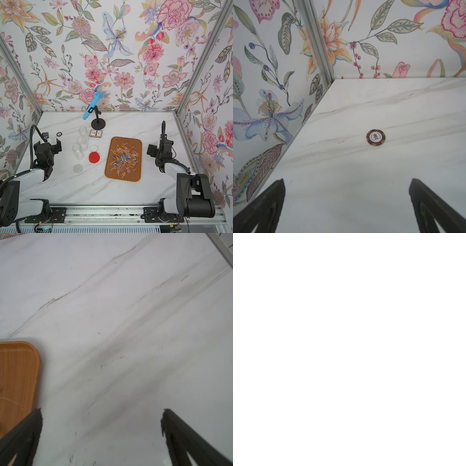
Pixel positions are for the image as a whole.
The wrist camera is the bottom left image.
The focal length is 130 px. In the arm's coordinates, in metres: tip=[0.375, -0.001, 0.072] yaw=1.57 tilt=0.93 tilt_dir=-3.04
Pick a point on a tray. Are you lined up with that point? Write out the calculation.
Tray: pixel (0, 362)
Where the gripper would land if lowered vertically: (109, 416)
Offset right in the image ≈ -0.156 m
Offset up in the image ≈ 0.064 m
Image right, in the arm's axes = (cos(yaw), sin(yaw)) = (cos(1.57), sin(1.57)) = (0.001, 1.000)
Image up, in the arm's axes = (-sin(yaw), cos(yaw)) = (-1.000, 0.001)
Move = offset right × image right + offset up × image up = -0.156 × (0.001, 1.000) + 0.064 × (-1.000, 0.001) = (-0.064, -0.156) m
Target = tip + move = (0.375, -0.001) + (-0.064, -0.156) = (0.311, -0.157) m
Distance to move = √((-0.064)² + (-0.156)²) = 0.169 m
Lined up (within 0.02 m)? 0.169 ≥ 0.02, so no
